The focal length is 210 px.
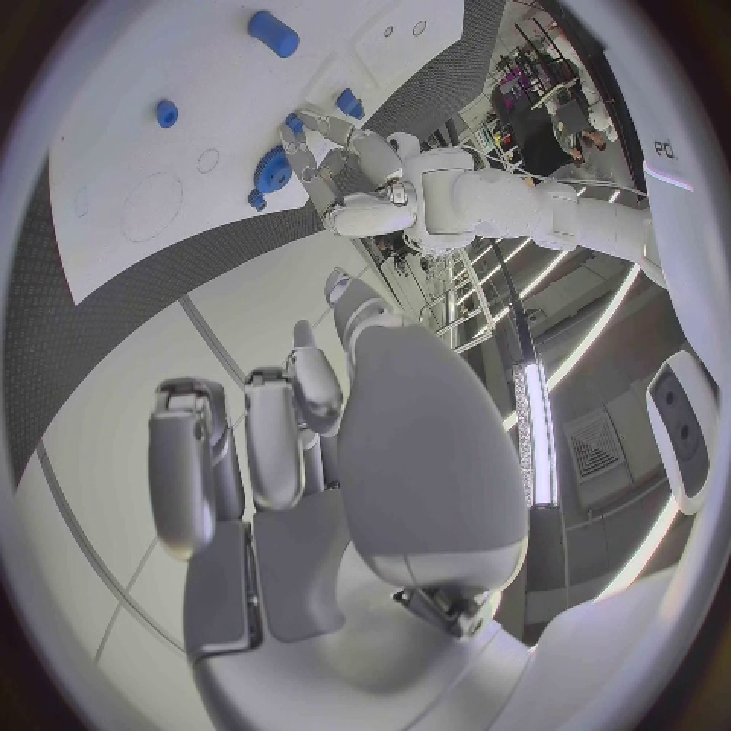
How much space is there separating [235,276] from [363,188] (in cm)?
81.8

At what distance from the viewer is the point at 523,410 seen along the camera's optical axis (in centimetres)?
51.8

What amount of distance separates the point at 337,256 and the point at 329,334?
0.516 m

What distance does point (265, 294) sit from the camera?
3.407 feet

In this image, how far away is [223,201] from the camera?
7.11 inches

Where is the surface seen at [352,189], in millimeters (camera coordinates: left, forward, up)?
(13, 471, 373)

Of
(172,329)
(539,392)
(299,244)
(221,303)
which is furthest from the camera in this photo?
(299,244)

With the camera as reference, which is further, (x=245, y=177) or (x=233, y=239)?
(x=233, y=239)

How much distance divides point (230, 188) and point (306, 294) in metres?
1.030

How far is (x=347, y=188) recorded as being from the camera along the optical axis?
44.6 centimetres

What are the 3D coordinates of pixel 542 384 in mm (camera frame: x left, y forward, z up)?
(-562, 476, -46)

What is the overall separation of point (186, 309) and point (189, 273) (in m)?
0.831

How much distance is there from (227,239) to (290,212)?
0.459 feet

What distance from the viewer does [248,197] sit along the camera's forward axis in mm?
208

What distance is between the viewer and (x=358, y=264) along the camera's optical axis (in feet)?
4.982

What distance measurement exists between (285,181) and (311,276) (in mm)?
1059

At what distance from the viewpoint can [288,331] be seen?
106.8cm

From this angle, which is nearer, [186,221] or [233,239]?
[186,221]

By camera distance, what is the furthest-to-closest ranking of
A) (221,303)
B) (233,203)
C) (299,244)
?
(299,244) → (221,303) → (233,203)

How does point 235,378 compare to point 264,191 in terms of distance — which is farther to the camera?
point 235,378

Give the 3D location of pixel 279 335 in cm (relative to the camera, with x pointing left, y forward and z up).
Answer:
(40.9, 103.4, 12.5)

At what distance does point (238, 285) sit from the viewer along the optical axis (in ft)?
3.175

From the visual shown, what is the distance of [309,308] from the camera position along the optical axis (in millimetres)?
1170
